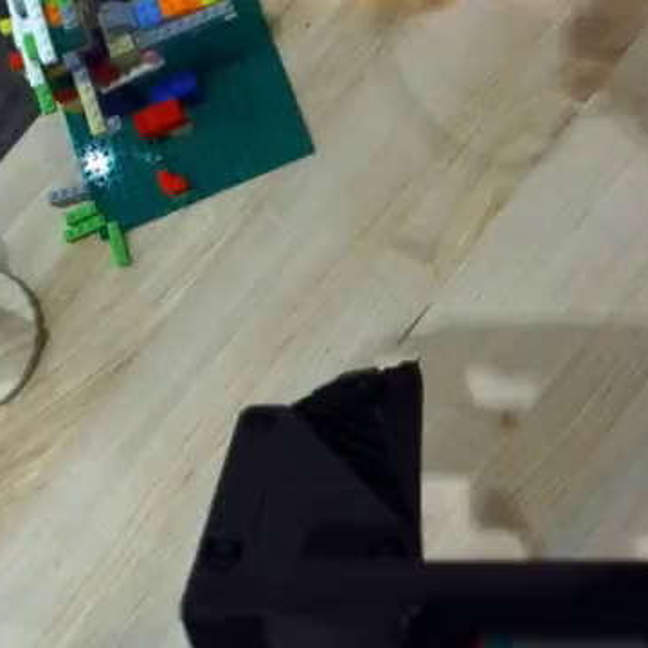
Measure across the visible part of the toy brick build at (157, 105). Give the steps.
Real span ≈ 16.0 cm
Endpoints: (69, 131), (283, 68)
Span in pixels = √((283 - 69)² + (131 - 68)²) = 223 px
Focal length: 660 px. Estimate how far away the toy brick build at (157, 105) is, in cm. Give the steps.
Depth = focal length × real span / span in pixels = 660 × 16.0 / 223 = 47.4 cm
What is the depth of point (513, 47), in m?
0.443
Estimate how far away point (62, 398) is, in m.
0.443
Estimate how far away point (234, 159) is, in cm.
45.2
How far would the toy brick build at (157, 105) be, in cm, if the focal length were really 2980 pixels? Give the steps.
Depth = focal length × real span / span in pixels = 2980 × 16.0 / 223 = 213.8 cm
